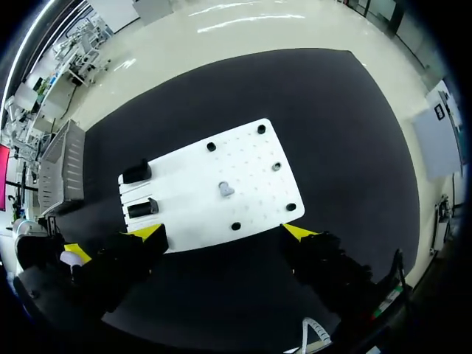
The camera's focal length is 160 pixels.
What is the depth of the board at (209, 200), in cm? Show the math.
Physical span ≈ 16.0 cm
Edge pixels: (190, 144), (224, 243)
Span in the image = √((224 − 190)² + (243 − 144)²) = 105 px
Depth = focal length × physical span / span in the image = 160 × 16.0 / 105 = 24.4 cm
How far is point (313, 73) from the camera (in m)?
0.248
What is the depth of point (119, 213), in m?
0.248
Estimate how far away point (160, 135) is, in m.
0.264
